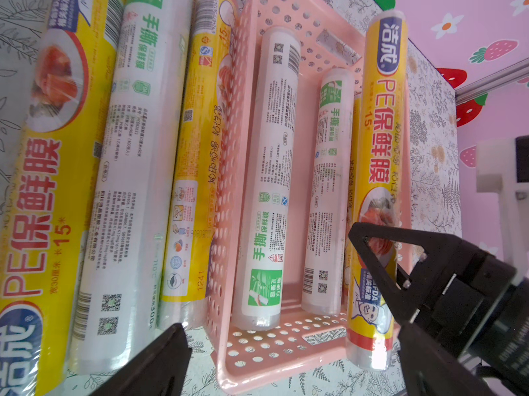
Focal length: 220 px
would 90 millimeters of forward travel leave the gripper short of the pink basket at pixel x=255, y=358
no
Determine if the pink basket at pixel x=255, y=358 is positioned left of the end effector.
yes
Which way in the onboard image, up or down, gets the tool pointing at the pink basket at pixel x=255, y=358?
down
